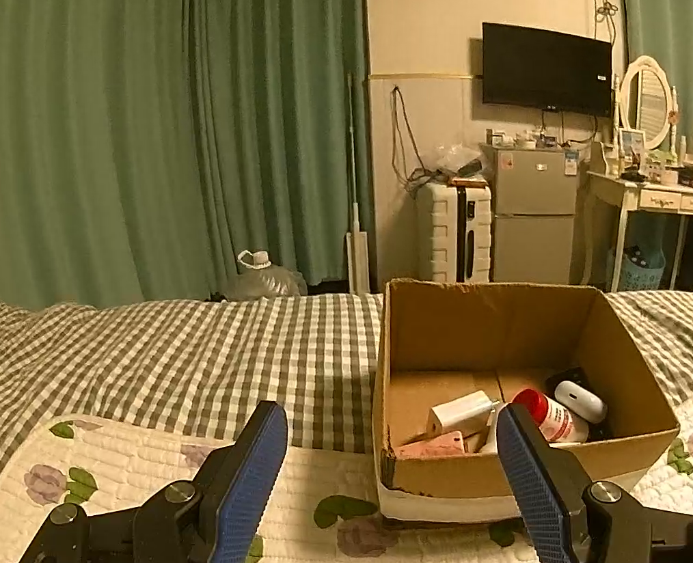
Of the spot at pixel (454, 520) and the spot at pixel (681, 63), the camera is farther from the spot at pixel (681, 63).
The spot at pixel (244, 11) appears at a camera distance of 6.1 ft.
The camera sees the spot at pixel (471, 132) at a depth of 6.5 ft.
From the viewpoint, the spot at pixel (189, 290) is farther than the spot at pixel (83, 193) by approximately 2.6 ft.
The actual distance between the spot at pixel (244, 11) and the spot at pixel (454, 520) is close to 7.8 ft.
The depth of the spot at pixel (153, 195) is 5.4 ft.
